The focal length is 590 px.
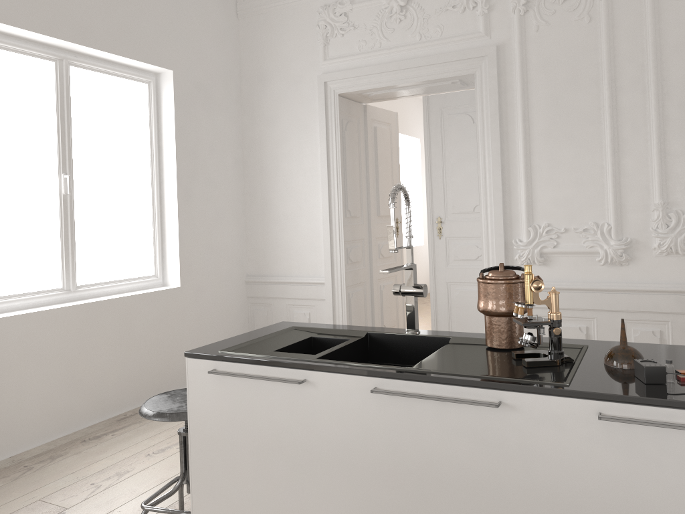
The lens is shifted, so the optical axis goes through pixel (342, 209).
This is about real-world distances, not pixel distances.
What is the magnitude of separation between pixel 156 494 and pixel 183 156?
9.60ft

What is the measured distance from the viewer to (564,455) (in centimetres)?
151

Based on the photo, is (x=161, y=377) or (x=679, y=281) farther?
(x=161, y=377)

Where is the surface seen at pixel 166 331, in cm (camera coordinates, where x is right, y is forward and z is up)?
(-139, 468, -96)

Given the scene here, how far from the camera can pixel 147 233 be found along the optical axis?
4.86 metres

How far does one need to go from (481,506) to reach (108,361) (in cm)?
328

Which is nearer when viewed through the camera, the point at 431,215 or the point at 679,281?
the point at 679,281

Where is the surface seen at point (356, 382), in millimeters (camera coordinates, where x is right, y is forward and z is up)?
(43, 1784, -521)

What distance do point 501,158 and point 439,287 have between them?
1.41 meters

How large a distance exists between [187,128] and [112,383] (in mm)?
2092

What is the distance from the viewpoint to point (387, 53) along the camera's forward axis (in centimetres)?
489

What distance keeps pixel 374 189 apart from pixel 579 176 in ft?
6.74

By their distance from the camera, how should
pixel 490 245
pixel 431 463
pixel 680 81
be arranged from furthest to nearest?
1. pixel 490 245
2. pixel 680 81
3. pixel 431 463

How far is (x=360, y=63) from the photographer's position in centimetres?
504

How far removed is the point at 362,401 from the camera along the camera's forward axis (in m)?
1.77

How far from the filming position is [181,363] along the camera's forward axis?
15.8 ft

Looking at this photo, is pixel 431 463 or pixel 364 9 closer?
pixel 431 463

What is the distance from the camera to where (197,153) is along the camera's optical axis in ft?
16.6

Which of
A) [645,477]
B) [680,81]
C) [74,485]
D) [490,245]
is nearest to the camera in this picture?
[645,477]

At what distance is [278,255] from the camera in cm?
544

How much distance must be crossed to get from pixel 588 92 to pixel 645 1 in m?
0.69

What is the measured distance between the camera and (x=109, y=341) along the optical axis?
4.18 meters

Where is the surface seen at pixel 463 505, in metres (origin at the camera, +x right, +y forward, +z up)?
(0.33, 1.63, -0.82)
